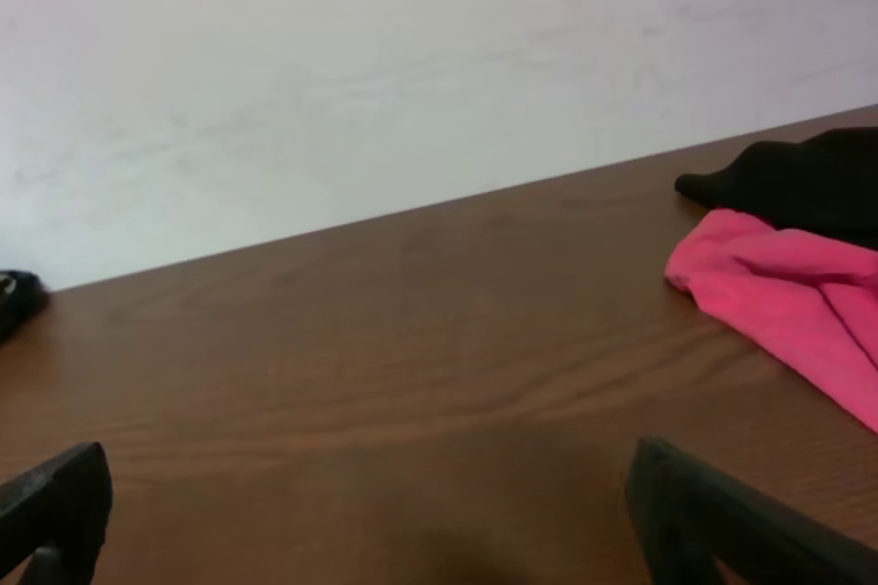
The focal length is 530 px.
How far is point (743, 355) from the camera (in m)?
0.311
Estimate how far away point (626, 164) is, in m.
0.568
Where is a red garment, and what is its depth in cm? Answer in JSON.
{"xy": [794, 285], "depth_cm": 33.2}
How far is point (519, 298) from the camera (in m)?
0.416
